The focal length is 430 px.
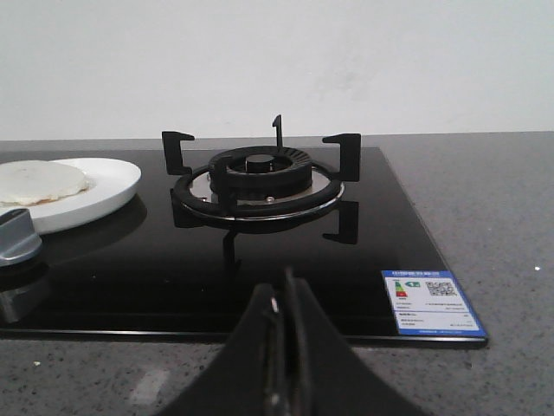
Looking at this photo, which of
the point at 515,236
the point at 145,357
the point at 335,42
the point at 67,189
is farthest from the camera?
the point at 335,42

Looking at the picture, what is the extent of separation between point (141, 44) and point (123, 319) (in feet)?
1.758

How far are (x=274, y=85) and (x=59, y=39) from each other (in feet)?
1.148

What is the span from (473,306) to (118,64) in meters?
0.634

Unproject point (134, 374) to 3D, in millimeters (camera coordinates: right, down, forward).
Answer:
(-73, 92, 223)

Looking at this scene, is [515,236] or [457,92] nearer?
[515,236]

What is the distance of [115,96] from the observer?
71.4cm

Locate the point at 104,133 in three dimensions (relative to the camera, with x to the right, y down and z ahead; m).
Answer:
(-0.293, -0.110, 0.740)

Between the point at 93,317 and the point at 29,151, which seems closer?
the point at 93,317

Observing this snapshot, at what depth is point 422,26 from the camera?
2.081ft

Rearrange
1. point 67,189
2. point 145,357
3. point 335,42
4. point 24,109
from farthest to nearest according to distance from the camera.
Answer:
point 24,109 > point 335,42 > point 67,189 > point 145,357

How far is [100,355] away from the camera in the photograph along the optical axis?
238mm

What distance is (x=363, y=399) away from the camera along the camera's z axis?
0.066 meters

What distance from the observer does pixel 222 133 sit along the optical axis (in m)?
0.723

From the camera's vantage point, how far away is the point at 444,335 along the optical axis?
23.5cm

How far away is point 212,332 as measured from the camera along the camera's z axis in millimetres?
246

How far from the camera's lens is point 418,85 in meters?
0.667

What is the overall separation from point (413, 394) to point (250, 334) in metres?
0.154

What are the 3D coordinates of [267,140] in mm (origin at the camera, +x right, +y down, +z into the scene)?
(-10, -92, 689)

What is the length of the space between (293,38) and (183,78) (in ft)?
0.610

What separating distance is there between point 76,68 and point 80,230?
0.430 m

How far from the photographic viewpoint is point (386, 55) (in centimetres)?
65.4

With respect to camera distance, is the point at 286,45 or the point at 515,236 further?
the point at 286,45
